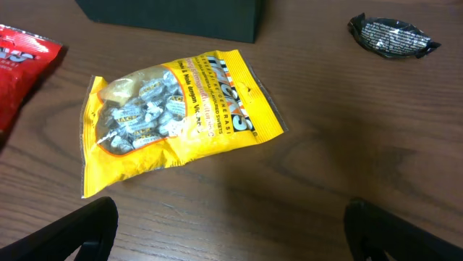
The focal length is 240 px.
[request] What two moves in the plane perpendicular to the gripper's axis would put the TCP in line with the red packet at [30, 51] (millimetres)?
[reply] 212 millimetres to the left, 44 millimetres up
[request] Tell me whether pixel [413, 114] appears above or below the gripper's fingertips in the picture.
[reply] Above
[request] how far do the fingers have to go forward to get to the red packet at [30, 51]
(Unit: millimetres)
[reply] 184 millimetres
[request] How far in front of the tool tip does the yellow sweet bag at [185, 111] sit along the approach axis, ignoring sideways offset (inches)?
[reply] 4.1 inches
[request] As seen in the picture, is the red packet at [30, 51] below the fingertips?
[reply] No
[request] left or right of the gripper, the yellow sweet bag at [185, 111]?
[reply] Left
